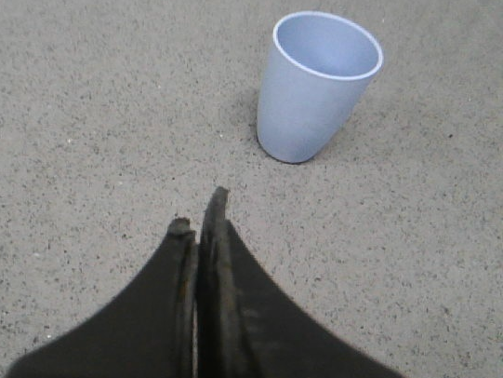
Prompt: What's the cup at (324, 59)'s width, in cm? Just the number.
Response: 7

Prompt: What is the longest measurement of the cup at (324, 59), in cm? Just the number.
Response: 12

